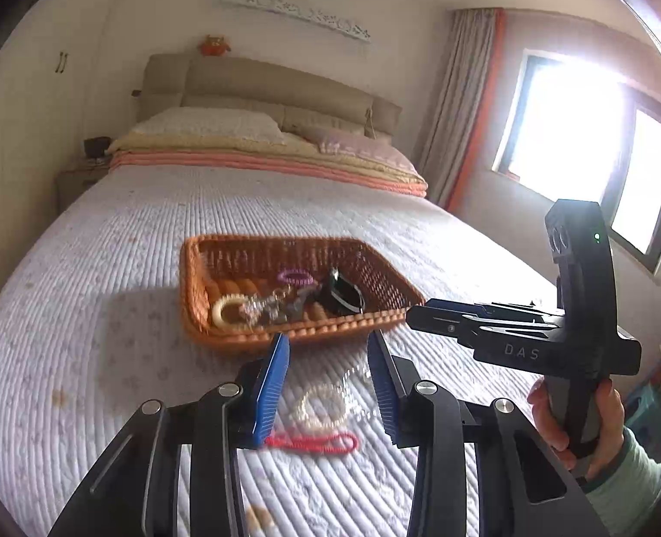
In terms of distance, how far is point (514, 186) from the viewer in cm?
152.4

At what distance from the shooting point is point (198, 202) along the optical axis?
58.2cm

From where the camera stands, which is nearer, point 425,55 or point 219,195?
point 219,195

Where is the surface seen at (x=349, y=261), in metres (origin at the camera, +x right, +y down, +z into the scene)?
(0.031, -0.011, 0.435)

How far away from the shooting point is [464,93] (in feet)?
5.533

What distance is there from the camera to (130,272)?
11.86 inches

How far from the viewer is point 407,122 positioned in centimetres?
205.2

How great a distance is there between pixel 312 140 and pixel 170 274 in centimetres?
112.6

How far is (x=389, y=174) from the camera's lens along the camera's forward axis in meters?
1.420

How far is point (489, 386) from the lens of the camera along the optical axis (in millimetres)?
294

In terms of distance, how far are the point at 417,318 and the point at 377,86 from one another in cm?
220.6

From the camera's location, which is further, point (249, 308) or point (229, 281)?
point (229, 281)

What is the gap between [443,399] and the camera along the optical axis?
0.222 feet

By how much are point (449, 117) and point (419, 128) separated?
1.092 feet

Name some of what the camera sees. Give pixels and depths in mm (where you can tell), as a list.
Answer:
- black band (342, 294)
- window (589, 139)
- pearl bracelet (323, 405)
- red coil band (316, 443)
- purple coil band (296, 276)
- folded blanket (265, 160): 1072 mm

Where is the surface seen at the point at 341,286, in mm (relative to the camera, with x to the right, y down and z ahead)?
(15, 24, 355)

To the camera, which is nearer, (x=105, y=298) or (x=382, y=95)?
(x=105, y=298)

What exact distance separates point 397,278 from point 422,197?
1.416 m
